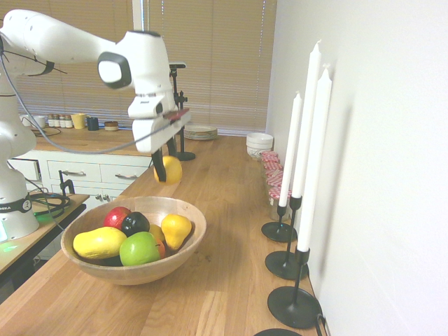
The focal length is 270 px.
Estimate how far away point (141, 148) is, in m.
0.612
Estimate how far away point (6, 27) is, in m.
0.705
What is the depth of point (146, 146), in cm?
60.7
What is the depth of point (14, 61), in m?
0.757
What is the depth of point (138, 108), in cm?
59.1
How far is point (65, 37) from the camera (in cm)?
69.5
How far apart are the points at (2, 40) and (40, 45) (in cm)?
12.6
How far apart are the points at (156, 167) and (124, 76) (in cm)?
22.4
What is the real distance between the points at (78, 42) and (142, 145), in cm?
36.1
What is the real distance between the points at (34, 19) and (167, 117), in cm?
40.9
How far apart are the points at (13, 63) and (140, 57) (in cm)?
44.0
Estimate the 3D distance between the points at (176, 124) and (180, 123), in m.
0.029
